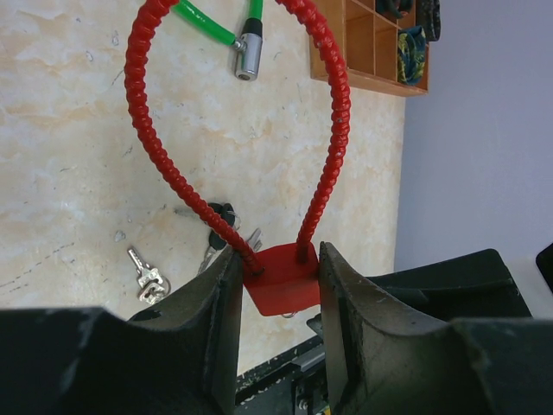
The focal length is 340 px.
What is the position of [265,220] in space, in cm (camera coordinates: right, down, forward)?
(-1.8, 1.5, 38.8)

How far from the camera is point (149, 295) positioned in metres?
0.278

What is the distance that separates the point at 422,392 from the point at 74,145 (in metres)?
0.252

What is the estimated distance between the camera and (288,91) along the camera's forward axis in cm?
40.2

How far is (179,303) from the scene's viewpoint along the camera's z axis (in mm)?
82

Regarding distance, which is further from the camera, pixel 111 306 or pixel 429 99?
pixel 429 99

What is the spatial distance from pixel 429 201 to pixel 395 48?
1.103 feet

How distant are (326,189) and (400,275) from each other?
0.357ft

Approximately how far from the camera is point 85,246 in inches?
9.43

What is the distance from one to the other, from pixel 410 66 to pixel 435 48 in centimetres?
18.9

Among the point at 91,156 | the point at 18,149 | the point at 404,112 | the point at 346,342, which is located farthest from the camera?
the point at 404,112

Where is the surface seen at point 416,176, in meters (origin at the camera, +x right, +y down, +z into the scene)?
(0.294, -0.068, 0.734)

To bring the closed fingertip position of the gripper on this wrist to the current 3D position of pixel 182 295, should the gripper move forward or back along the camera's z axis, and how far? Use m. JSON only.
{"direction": "back", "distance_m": 0.061}

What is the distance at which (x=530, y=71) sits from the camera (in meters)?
0.610

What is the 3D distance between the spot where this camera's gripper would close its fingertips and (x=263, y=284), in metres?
0.018

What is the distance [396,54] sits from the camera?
523 mm

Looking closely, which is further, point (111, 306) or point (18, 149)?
point (111, 306)

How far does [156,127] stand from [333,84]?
0.715ft

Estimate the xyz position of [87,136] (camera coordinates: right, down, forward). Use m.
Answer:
(-0.135, -0.050, 0.234)

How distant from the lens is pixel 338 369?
93 mm

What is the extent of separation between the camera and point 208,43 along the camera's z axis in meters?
0.308

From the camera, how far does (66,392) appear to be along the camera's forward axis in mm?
32

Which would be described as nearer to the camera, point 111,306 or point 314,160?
point 111,306

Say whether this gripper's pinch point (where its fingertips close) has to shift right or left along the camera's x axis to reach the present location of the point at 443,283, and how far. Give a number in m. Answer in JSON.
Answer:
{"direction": "right", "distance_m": 0.092}

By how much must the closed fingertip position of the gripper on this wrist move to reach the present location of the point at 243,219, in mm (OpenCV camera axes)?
(-41, -7, 211)

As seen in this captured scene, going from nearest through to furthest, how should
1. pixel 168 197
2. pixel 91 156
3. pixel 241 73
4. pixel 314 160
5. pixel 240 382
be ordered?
pixel 91 156
pixel 168 197
pixel 241 73
pixel 240 382
pixel 314 160

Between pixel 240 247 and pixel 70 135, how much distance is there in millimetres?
173
